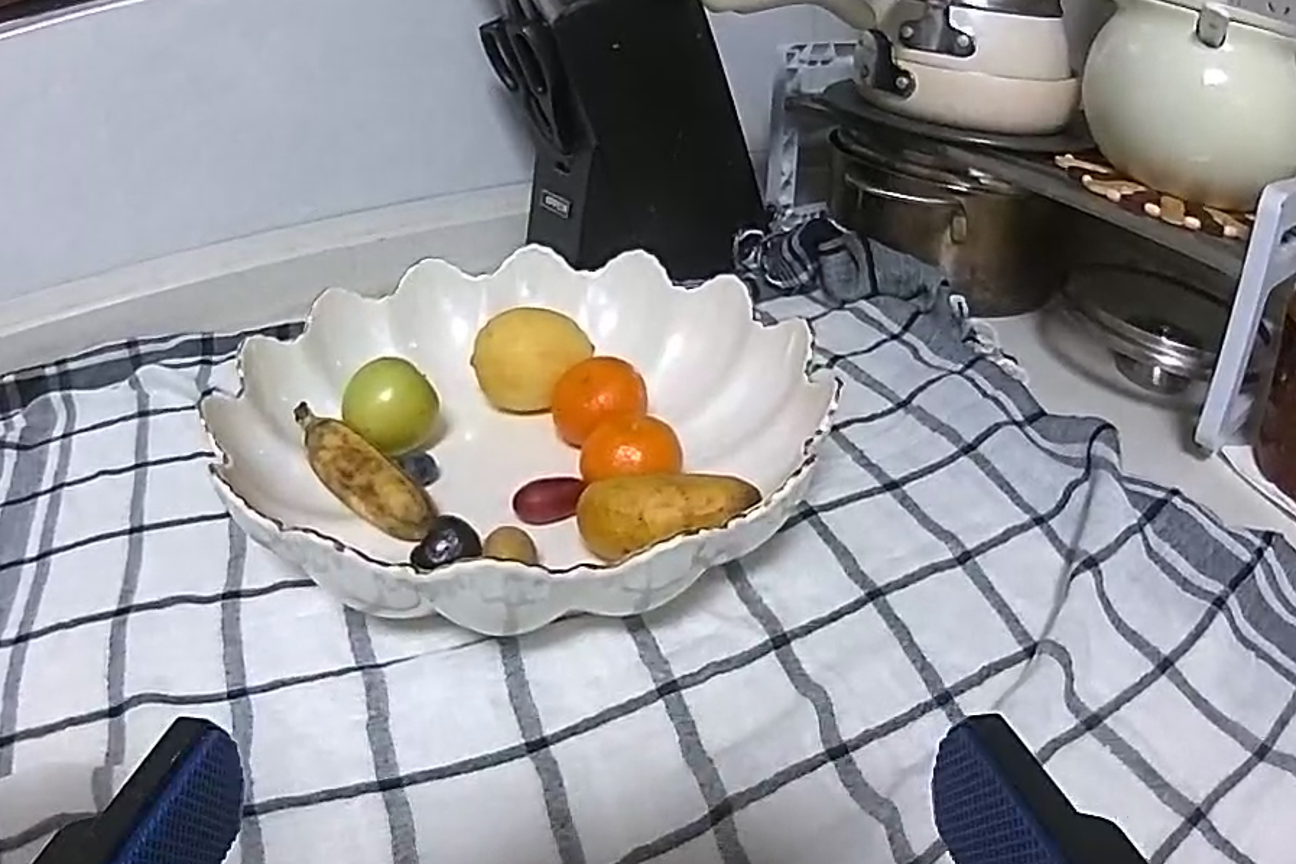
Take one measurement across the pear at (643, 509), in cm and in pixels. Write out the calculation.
Physical span ≈ 6.8 cm
Edges: (579, 530), (737, 479)
Span in pixels = √((737 − 579)² + (530 − 479)²) = 166 px
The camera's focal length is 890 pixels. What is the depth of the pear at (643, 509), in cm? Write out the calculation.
Distance from the camera = focal length × physical span / span in pixels = 890 × 6.8 / 166 = 36.5 cm
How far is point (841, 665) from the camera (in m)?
0.337
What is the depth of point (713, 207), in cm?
60.3
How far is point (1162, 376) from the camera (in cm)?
51.2
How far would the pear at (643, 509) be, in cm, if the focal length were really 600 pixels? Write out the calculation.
Distance from the camera = focal length × physical span / span in pixels = 600 × 6.8 / 166 = 24.6 cm
